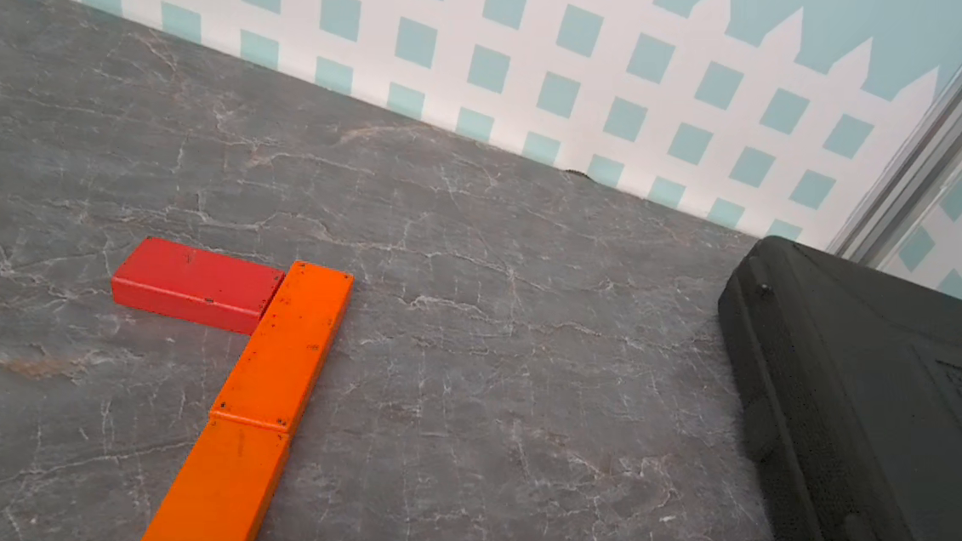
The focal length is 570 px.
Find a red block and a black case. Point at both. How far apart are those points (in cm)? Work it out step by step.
Red block: at (179, 281), depth ≈ 25.1 cm
Black case: at (923, 487), depth ≈ 23.2 cm
Difference in the image plane ≈ 32.5 cm
Depth difference = 25.1 - 23.2 = 1.9 cm
Distance = √(difference in the image plane² + depth difference²) = √(32.5² + 1.9²) = 32.6 cm
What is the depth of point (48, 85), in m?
0.338
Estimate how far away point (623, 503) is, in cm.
25.9
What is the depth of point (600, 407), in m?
0.297
